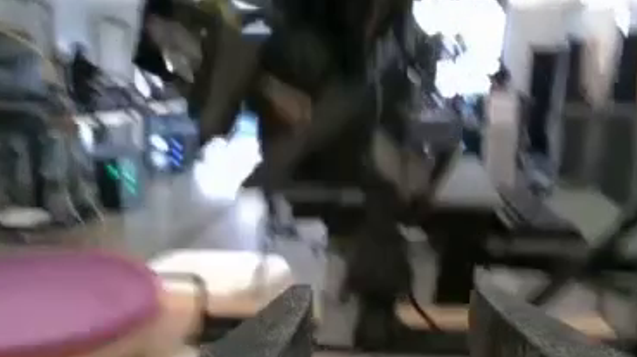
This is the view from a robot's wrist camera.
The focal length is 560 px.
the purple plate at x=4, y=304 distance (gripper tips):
0.424 m
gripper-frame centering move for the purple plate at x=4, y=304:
left 0.274 m; down 0.154 m
